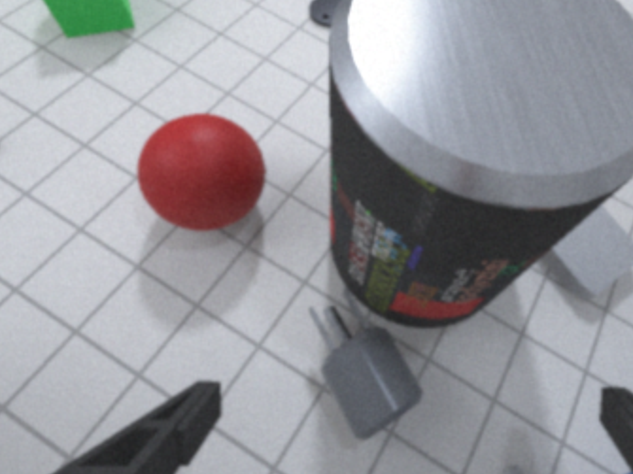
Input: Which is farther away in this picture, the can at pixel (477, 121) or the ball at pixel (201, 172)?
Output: The ball
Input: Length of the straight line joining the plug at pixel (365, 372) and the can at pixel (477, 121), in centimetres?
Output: 9 centimeters
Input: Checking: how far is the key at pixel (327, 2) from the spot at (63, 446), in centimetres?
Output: 22 centimeters
